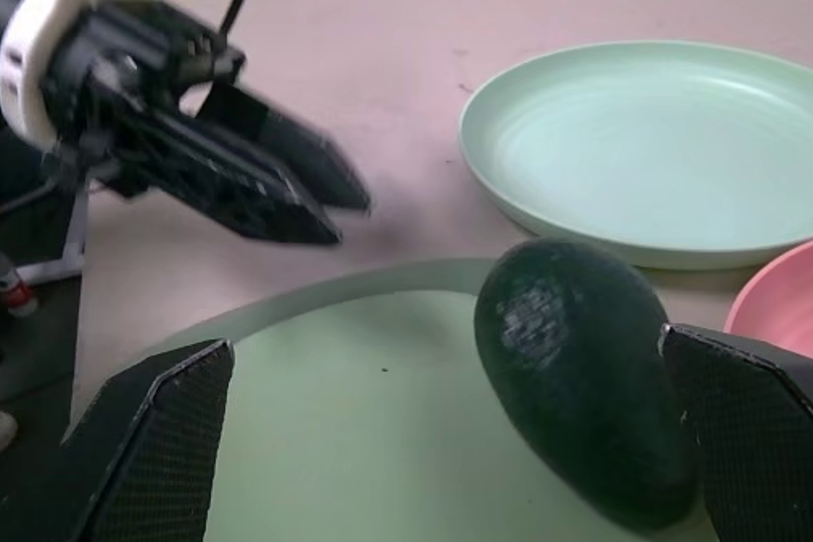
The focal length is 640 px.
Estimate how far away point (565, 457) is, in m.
0.175
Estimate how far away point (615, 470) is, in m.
0.168
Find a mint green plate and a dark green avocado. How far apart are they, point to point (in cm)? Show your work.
Mint green plate: at (681, 155), depth ≈ 30.9 cm
Dark green avocado: at (567, 320), depth ≈ 17.7 cm
Gap across the image ≈ 12.4 cm
Depth gap = 30.9 - 17.7 = 13.2 cm
Distance = √(gap across the image² + depth gap²) = √(12.4² + 13.2²) = 18.1 cm
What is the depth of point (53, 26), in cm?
18.6
